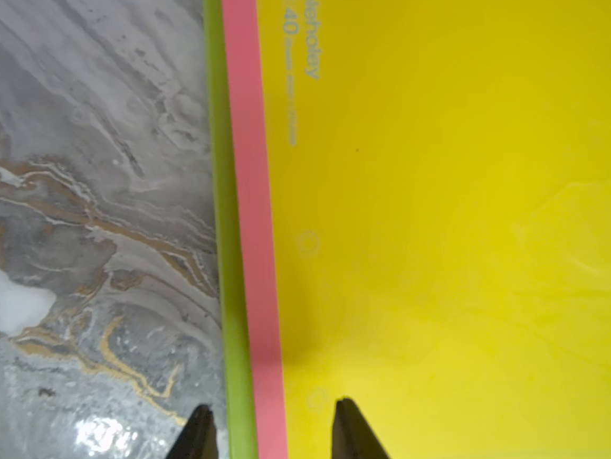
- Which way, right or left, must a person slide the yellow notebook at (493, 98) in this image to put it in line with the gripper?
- Left.
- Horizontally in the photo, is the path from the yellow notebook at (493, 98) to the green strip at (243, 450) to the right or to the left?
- Left.
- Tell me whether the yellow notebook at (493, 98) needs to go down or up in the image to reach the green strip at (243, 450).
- Down.
